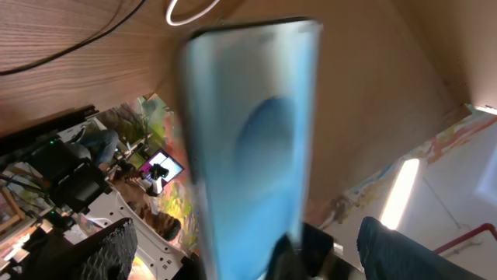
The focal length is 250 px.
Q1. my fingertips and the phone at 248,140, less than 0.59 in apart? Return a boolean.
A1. False

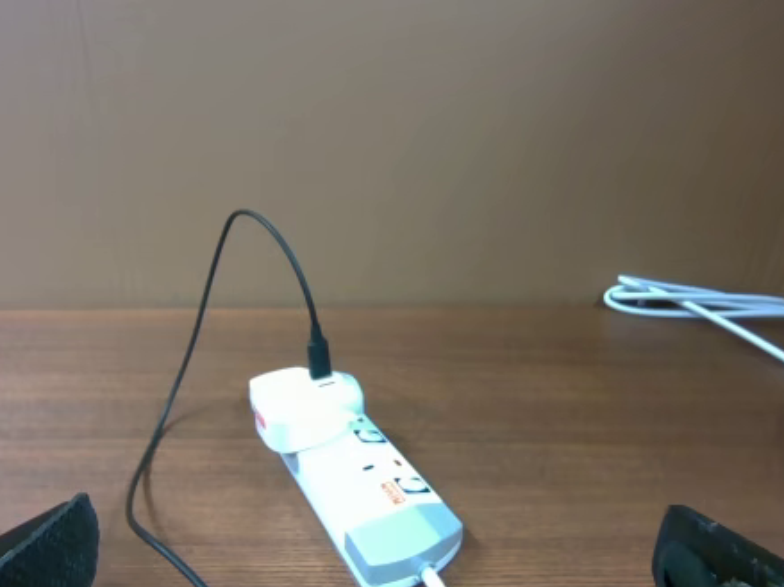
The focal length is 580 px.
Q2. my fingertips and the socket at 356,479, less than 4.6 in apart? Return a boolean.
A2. False

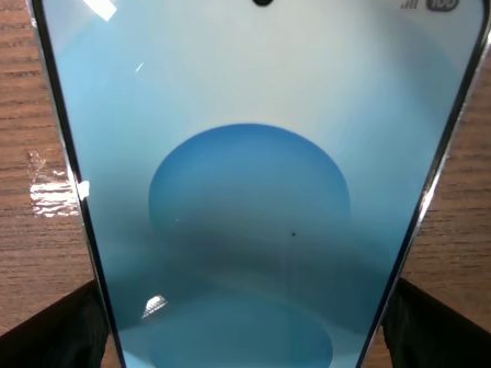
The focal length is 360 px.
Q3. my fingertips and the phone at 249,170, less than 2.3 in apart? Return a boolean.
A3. True

